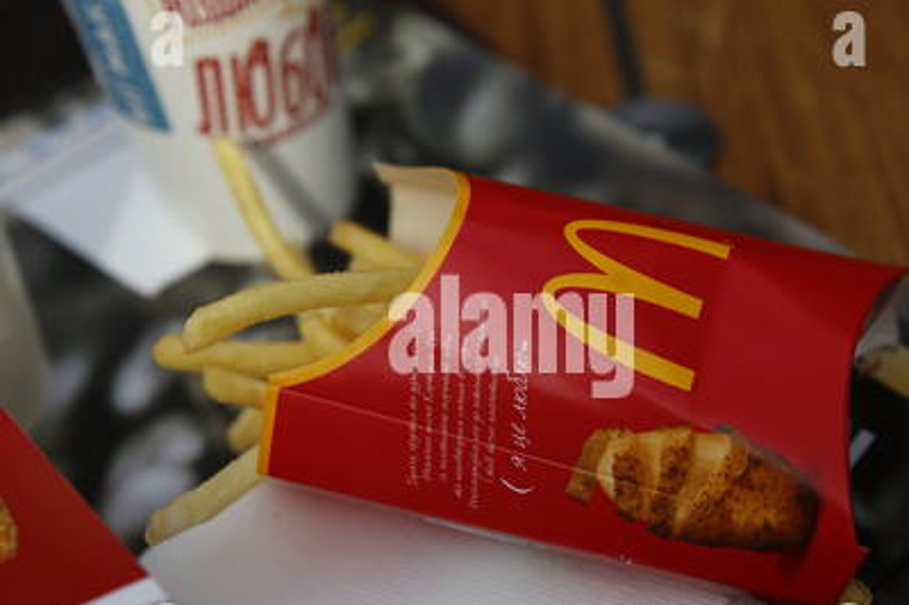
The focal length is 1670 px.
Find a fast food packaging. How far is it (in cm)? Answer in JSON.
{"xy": [601, 390], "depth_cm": 34.1}
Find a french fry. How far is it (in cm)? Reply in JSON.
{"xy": [289, 303], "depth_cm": 34.4}
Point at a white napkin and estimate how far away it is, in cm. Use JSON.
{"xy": [430, 601], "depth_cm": 35.8}
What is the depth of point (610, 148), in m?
0.47
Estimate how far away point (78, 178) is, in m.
0.48
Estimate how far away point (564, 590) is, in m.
0.36
